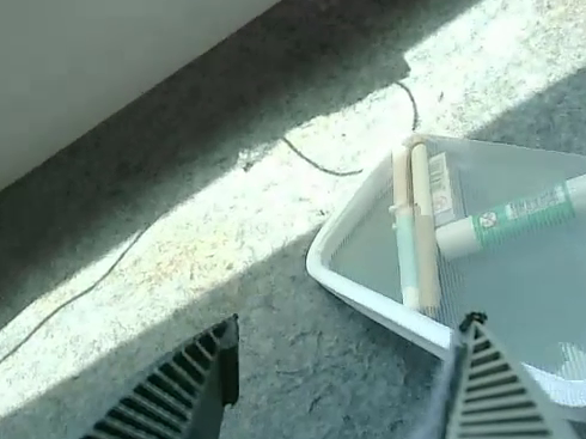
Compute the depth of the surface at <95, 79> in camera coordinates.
Approximately 46.3 centimetres
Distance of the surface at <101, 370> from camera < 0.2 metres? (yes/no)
No
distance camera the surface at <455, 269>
Approximately 35.5 centimetres
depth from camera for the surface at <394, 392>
Approximately 33.3 centimetres
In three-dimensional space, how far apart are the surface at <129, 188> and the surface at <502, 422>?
Approximately 40.9 centimetres
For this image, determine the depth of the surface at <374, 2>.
Approximately 47.7 centimetres
